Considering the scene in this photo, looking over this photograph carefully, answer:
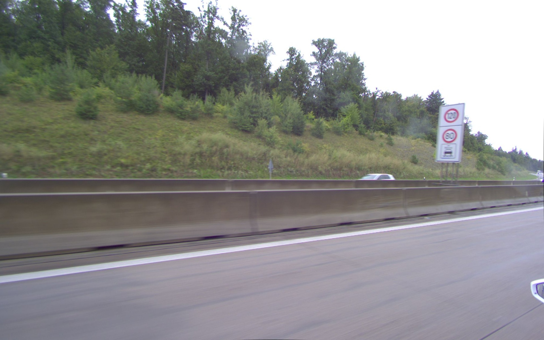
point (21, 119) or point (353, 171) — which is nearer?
point (21, 119)

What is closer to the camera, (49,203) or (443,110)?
(49,203)

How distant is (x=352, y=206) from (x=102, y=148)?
26.3m

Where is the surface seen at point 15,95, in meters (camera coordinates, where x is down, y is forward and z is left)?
(-8.05, 30.42, 28.23)

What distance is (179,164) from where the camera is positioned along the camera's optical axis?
2934cm

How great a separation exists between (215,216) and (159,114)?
113 ft

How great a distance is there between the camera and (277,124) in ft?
157

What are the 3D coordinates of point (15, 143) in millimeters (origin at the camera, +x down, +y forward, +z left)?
(-2419, 24283, 22506)

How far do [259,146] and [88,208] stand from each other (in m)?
31.3

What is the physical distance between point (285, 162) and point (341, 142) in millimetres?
18163

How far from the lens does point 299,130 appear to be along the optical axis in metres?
46.5

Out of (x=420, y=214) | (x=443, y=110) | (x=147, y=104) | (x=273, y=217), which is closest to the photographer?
(x=273, y=217)

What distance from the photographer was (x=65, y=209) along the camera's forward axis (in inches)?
199

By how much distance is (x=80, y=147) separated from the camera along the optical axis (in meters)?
26.2

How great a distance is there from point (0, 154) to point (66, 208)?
995 inches

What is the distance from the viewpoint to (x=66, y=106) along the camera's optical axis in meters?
31.2

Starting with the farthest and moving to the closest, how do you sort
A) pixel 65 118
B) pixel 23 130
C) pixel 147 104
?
pixel 147 104
pixel 65 118
pixel 23 130

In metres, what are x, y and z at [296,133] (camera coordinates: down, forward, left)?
(-6.21, 46.99, -3.75)

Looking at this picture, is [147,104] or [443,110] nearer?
[443,110]

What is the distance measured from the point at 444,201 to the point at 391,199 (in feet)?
11.4

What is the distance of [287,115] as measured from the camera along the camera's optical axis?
4523cm

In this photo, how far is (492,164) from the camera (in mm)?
13429

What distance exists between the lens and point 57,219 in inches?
197
